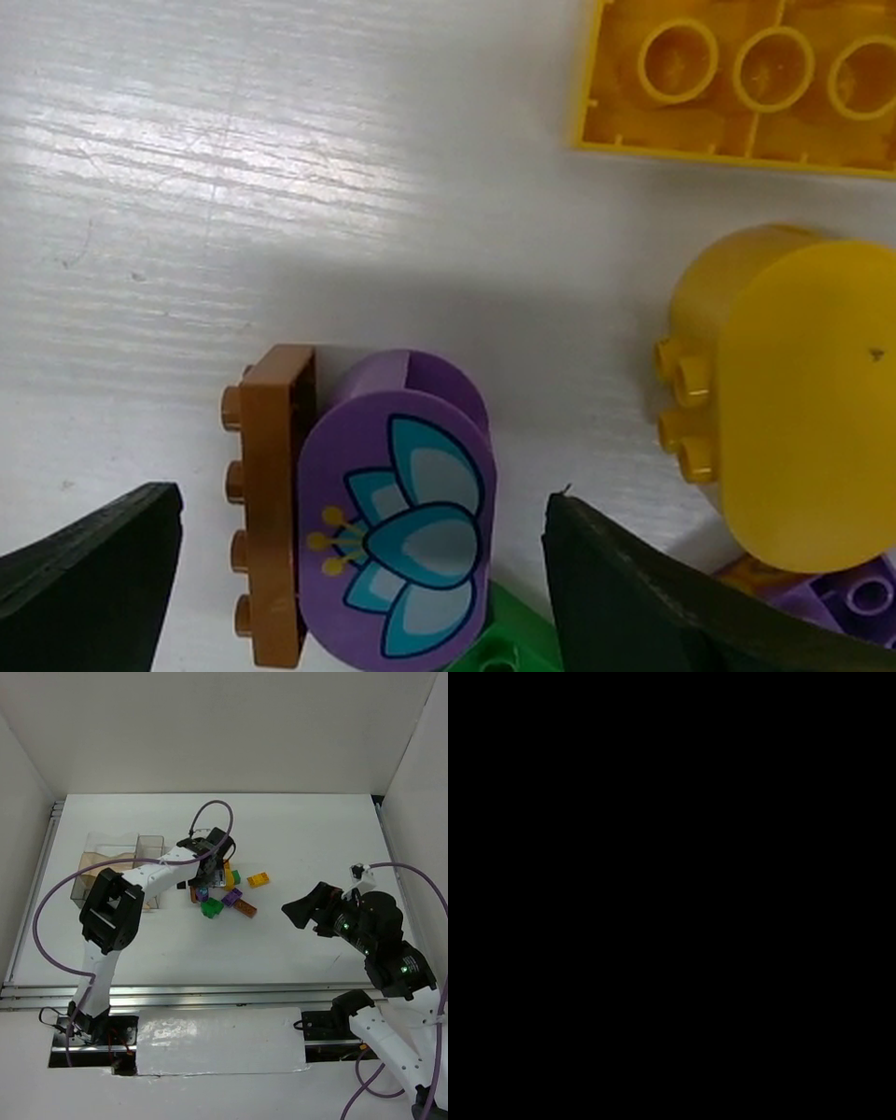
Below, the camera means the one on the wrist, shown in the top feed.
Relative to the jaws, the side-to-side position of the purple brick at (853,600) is 10.5 cm right.
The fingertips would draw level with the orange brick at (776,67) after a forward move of 4.8 cm.
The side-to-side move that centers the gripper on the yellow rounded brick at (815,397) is 8.2 cm right.
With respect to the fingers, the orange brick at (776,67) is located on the right.
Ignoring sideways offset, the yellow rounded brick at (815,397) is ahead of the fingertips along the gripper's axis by 0.8 cm.
